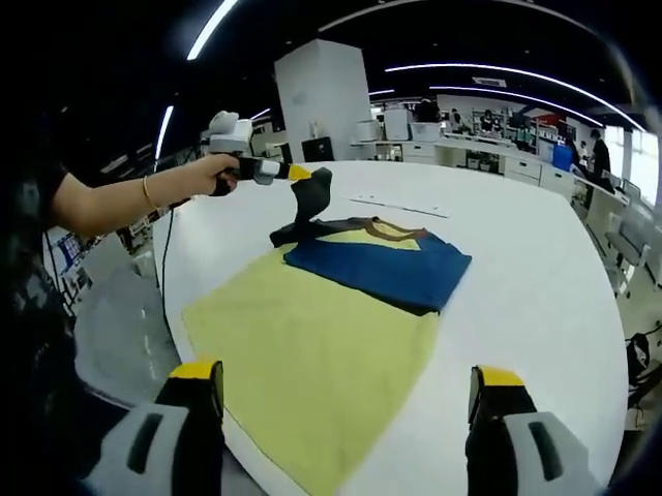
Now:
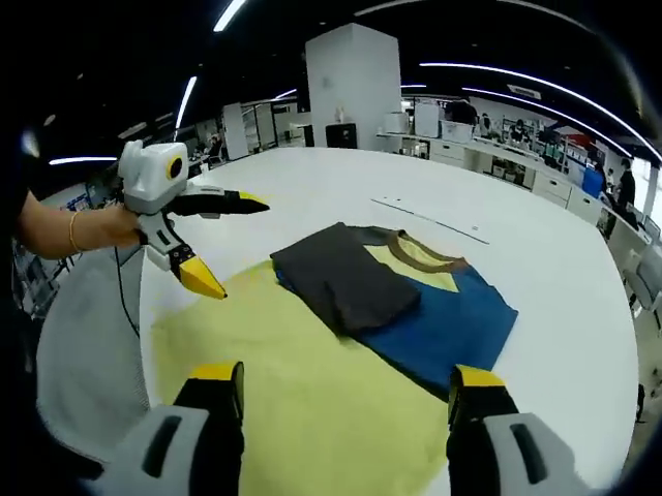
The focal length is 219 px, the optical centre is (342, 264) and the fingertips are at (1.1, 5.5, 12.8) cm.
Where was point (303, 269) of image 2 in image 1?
[303, 251]
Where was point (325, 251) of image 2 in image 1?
[317, 238]
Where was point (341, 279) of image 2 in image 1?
[332, 253]
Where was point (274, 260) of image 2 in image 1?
[279, 249]
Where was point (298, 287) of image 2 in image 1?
[301, 263]
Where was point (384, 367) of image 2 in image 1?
[370, 301]
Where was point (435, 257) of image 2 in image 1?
[402, 231]
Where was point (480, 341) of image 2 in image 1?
[439, 279]
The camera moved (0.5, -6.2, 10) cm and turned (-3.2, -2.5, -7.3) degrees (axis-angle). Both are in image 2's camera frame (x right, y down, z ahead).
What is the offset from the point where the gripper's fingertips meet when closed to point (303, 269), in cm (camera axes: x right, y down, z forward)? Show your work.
Same point in image 1: (303, 251)
Lens distortion: small
Without the rotation = (303, 251) rotated by (3.2, 2.5, 7.3) degrees = (315, 235)
Shift in y = 235 − 269 = -34 px
Pixels from centre = 235 − 264 = -29 px
Depth = (focal length × move down − pixels from centre × move ahead) ÷ shift = (219 × (-6.2) − (-29) × 10) ÷ (-34) = (-1357.8 − (-290)) ÷ (-34) = -1067.8 ÷ (-34) = 31.4 cm
Right of the camera = (x − centre x) × depth ÷ focal length = (303 − 342) × 31.4 ÷ 219 = -5.6 cm
Down from the camera = (y − centre y) × depth ÷ focal length = (269 − 264) × 31.4 ÷ 219 = 0.7 cm
Offset = (right, down, depth) − fingertips = (-5.6, 0.7, 31.4) − (1.1, 5.5, 12.8) = (-6.7, -4.8, 18.6) cm
Between the fingers? no
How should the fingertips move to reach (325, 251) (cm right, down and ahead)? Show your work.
Same point in image 1: (317, 238)
Lens distortion: small
Without the rotation = (317, 238) rotated by (3.2, 2.5, 7.3) degrees = (331, 223)
Shift in y = 223 − 251 = -28 px
Pixels from centre = 223 − 264 = -41 px
Depth = (focal length × move down − pixels from centre × move ahead) ÷ shift = (219 × (-6.2) − (-41) × 10) ÷ (-28) = (-1357.8 − (-410)) ÷ (-28) = -947.8 ÷ (-28) = 33.9 cm
Right of the camera = (x − centre x) × depth ÷ focal length = (325 − 342) × 33.9 ÷ 219 = -2.6 cm
Down from the camera = (y − centre y) × depth ÷ focal length = (251 − 264) × 33.9 ÷ 219 = -2.0 cm
Offset = (right, down, depth) − fingertips = (-2.6, -2.0, 33.9) − (1.1, 5.5, 12.8) = (-3.7, -7.5, 21.1) cm
Between the fingers? no
